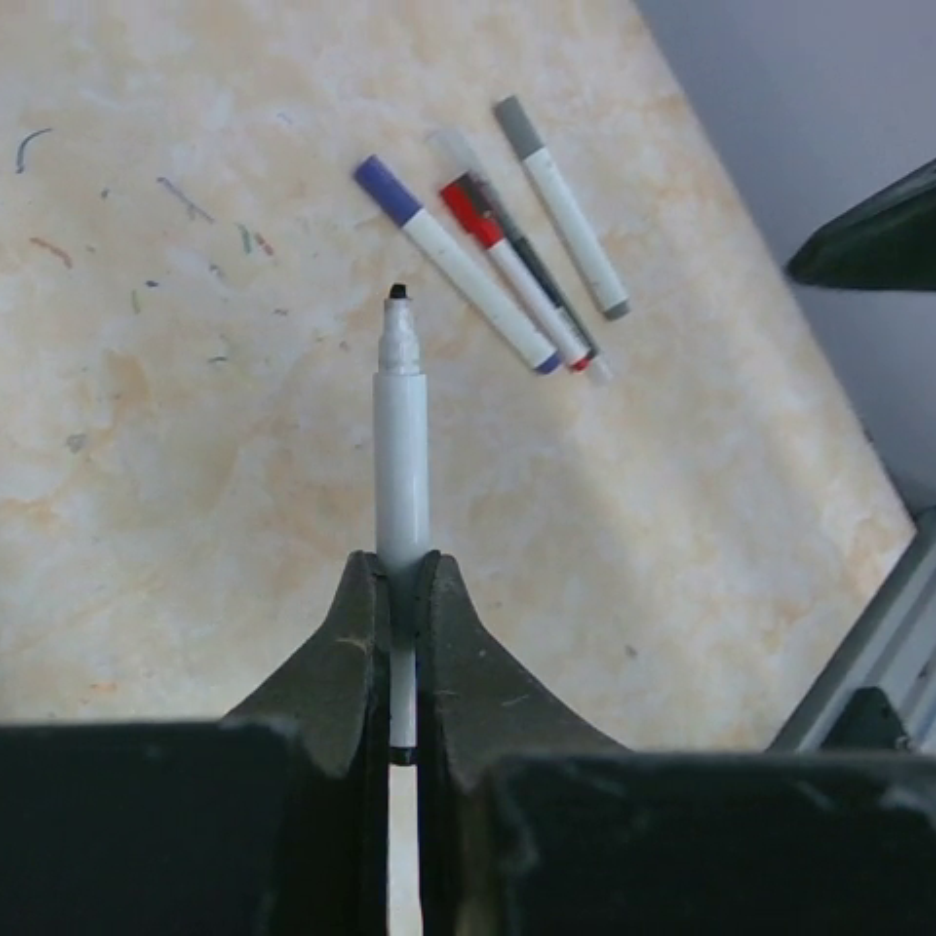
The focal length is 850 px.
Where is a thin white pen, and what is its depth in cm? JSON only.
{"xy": [396, 385], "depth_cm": 13.5}
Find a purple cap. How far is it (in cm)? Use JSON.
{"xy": [373, 176], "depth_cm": 35.3}
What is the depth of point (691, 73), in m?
0.557
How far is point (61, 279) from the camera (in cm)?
27.3
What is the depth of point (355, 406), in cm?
32.5
